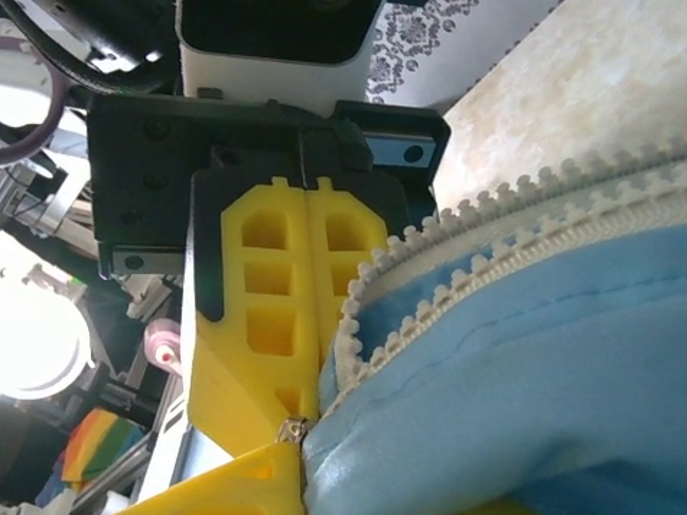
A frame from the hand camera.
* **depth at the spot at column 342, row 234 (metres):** 0.137
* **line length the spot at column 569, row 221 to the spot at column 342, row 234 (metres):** 0.070
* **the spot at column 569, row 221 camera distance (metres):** 0.073
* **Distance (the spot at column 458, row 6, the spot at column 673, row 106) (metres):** 0.334
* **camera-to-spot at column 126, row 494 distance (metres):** 0.786
